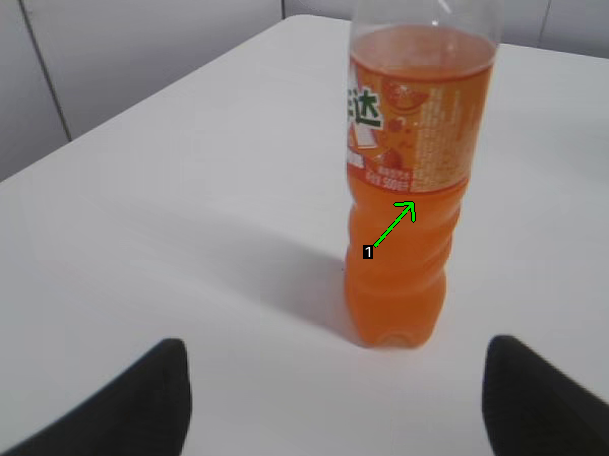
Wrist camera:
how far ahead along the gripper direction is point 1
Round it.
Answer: Approx. 5 in.
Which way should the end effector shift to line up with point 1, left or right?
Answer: Right.
